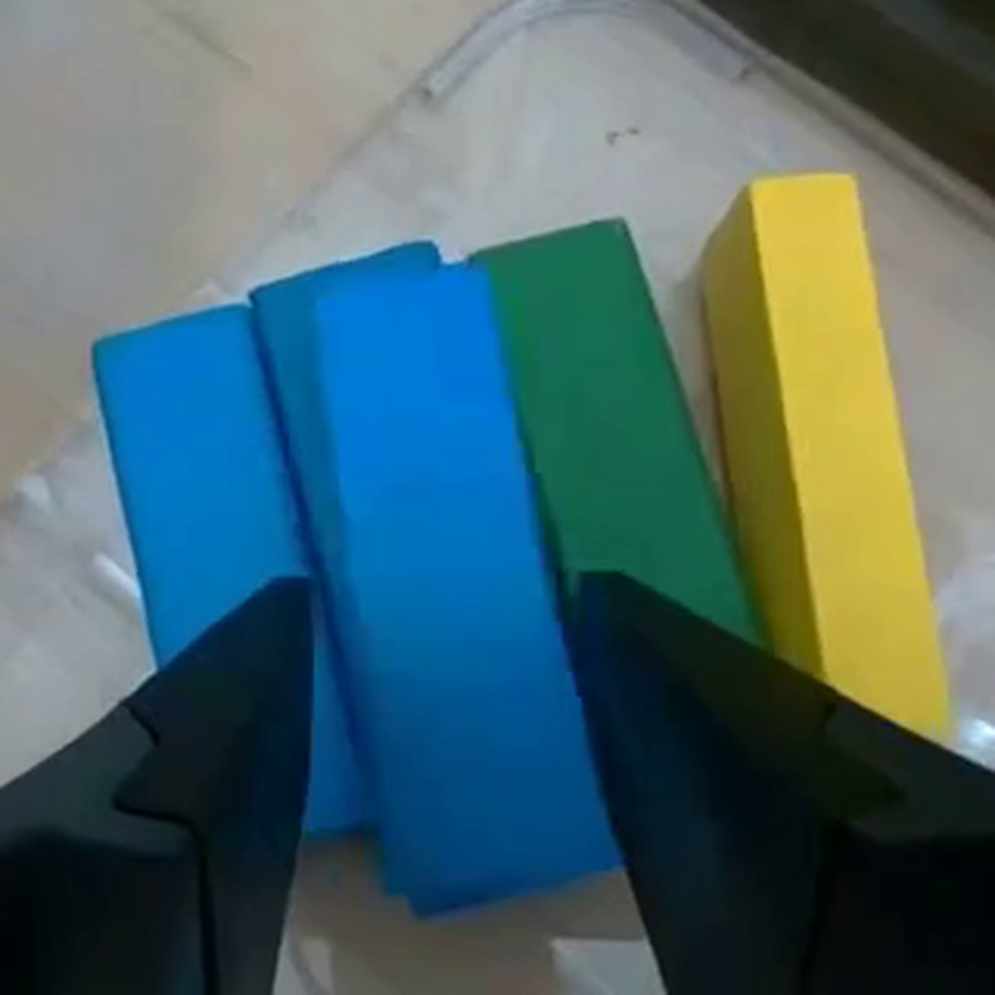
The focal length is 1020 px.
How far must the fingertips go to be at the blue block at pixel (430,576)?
0.7 inches

